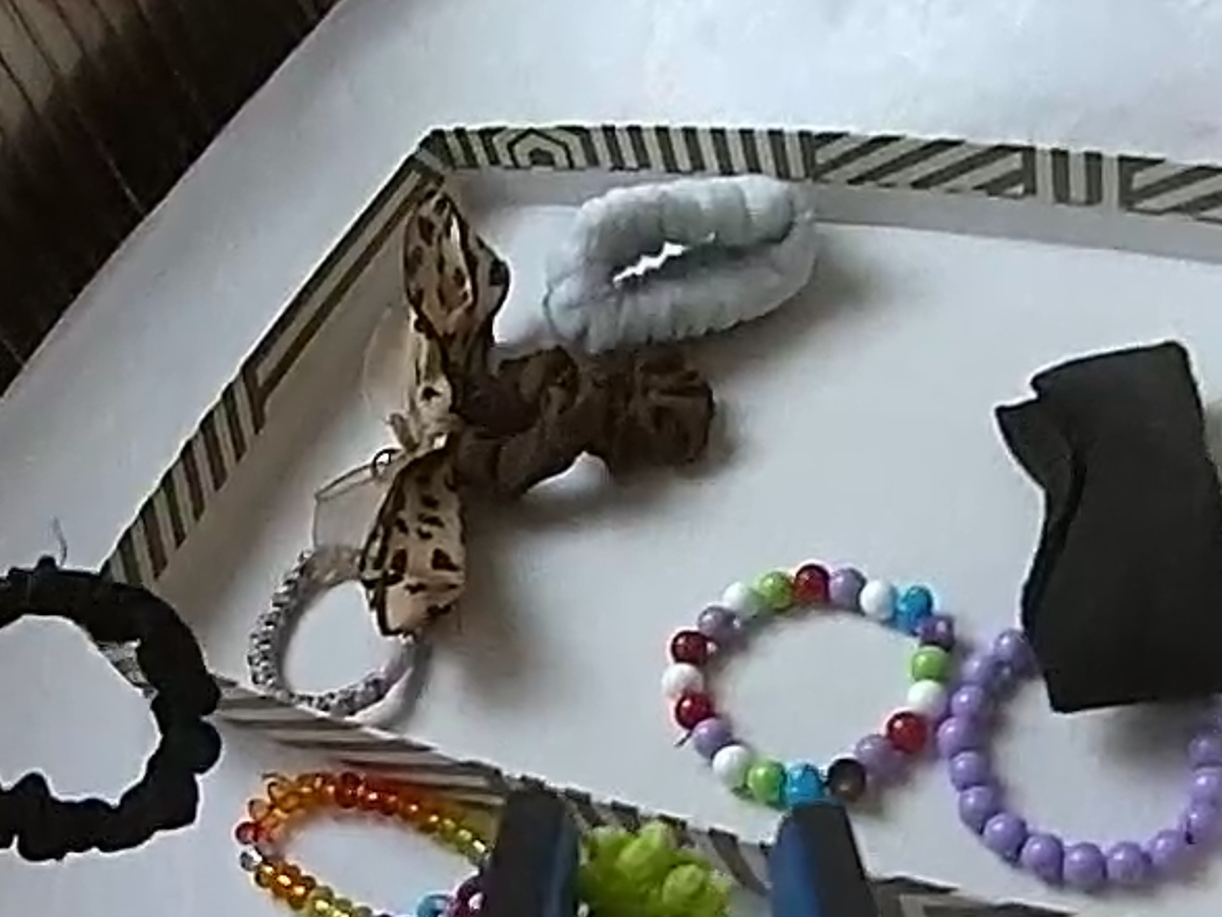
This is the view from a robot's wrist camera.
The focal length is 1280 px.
Query: Someone behind the camera is looking at the black scrunchie seen at 5,816. Which way should they turn their head to see the pale blue scrunchie seen at 663,263, right or left?
Result: right
Query: Pulling a blind down over this picture from the top, which disappears first: the pale blue scrunchie seen at 663,263 or the black scrunchie seen at 5,816?
Result: the pale blue scrunchie
Query: Which way should the black scrunchie seen at 5,816 slide to reach the nearer side edge of the photo, right or left?
Result: left
